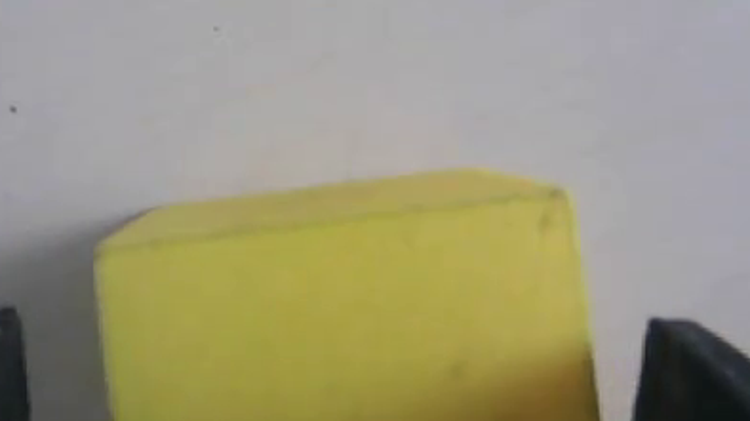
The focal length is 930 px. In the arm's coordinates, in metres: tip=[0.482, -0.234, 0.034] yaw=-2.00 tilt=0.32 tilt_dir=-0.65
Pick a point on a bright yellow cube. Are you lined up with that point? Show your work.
Bright yellow cube: pixel (356, 414)
Spot straight below the gripper: (346, 382)
Offset right in the picture: about 0.000 m
Offset up in the picture: about -0.001 m
Picture right, in the arm's axes = (cos(yaw), sin(yaw)) = (cos(-2.00), sin(-2.00)) = (-0.416, -0.909)
Picture up, in the arm's axes = (-sin(yaw), cos(yaw)) = (0.909, -0.416)
Move = offset right * picture right + offset up * picture up = 0.000 * (-0.416, -0.909) + (-0.001) * (0.909, -0.416) = (-0.001, 0.000) m
Goal = tip + move = (0.482, -0.234) + (-0.001, 0.000) = (0.481, -0.234) m
Distance to move = sqrt((-0.001)^2 + 0.000^2) = 0.001 m
Lined up (within 0.02 m)? 0.001 < 0.02, so yes
